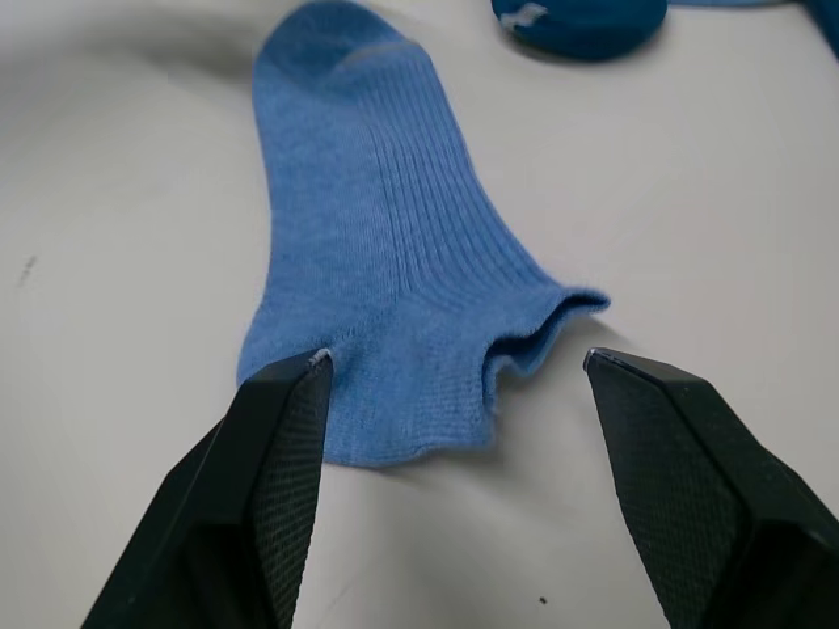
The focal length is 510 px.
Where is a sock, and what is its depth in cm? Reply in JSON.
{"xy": [400, 274], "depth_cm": 17.1}
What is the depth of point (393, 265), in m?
0.173
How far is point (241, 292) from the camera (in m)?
0.170
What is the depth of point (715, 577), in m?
0.062
